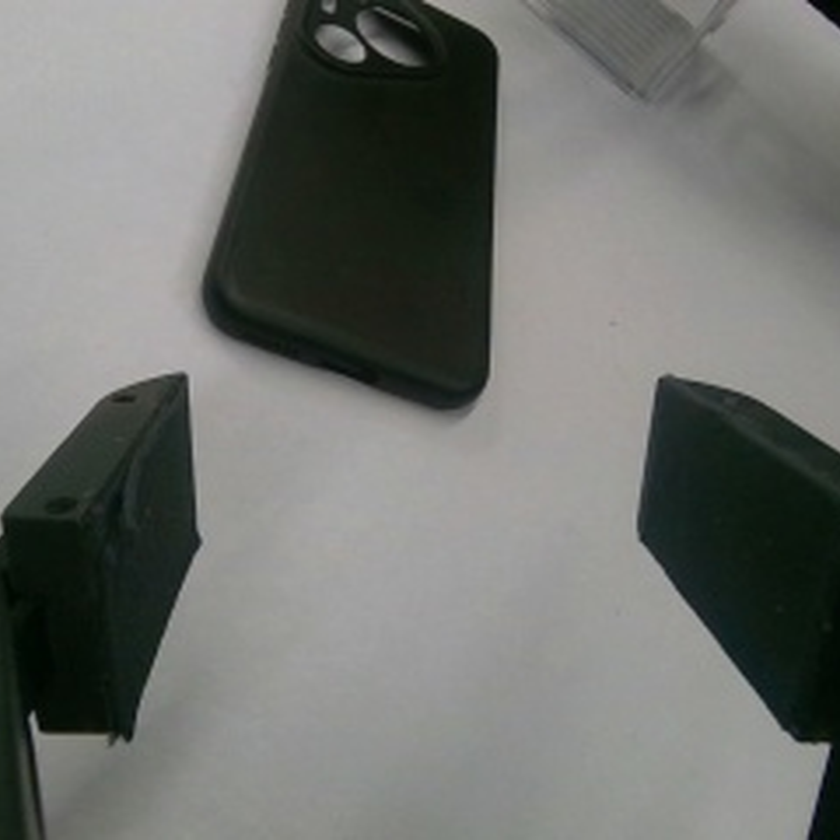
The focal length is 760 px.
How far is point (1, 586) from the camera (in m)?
0.07
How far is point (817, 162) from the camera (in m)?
0.36
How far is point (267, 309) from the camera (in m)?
0.18
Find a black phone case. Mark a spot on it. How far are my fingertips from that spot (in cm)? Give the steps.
Where the fingertips would meet: at (410, 433), depth: about 11.2 cm
Black phone case: at (351, 260), depth: about 20.0 cm
Ahead = object depth - fingertip depth = 20.0 - 11.2 = 8.8 cm
Right of the fingertips: about -0.8 cm
Down from the fingertips: about -4.4 cm
Total distance = sqrt(ahead^2 + right^2 + down^2) = sqrt(8.8^2 + (-0.8)^2 + (-4.4)^2) = 9.9 cm
